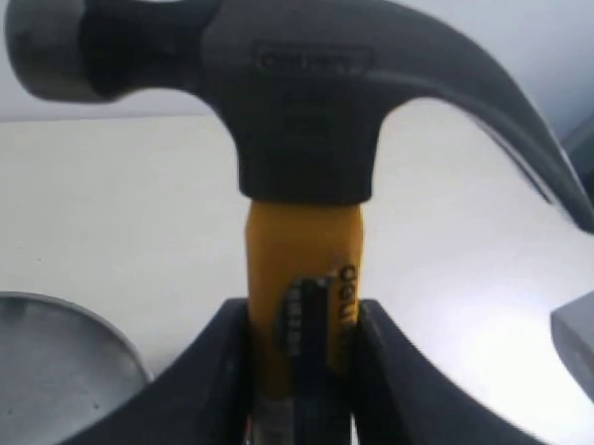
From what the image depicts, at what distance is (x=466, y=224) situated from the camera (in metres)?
0.654

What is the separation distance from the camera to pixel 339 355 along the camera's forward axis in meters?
0.099

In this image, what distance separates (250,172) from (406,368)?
0.044 m

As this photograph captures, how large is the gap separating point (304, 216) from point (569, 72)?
94.6 centimetres

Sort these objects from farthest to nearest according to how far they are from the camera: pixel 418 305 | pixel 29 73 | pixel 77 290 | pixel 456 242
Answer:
1. pixel 456 242
2. pixel 418 305
3. pixel 77 290
4. pixel 29 73

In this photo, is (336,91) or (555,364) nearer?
(336,91)

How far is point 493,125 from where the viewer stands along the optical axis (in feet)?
0.292

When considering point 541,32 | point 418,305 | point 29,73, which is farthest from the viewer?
point 541,32

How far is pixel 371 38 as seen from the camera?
78 mm

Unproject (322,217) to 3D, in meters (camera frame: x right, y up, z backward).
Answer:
(0.005, 0.001, -0.090)

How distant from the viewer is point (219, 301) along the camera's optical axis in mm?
429

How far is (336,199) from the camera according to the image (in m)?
0.089

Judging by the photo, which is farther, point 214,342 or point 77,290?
point 77,290

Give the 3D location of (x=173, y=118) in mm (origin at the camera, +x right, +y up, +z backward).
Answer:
(-137, 116, -539)

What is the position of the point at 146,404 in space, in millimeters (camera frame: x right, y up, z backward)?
(-22, -27, -73)

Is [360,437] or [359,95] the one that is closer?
[359,95]

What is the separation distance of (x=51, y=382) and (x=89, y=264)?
0.322 feet

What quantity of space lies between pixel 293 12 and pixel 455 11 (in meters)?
0.579

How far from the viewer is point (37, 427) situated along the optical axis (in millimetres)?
316

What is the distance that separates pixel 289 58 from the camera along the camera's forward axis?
7.7 centimetres

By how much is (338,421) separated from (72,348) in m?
0.298

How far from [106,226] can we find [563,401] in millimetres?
498

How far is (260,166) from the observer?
8.7 cm
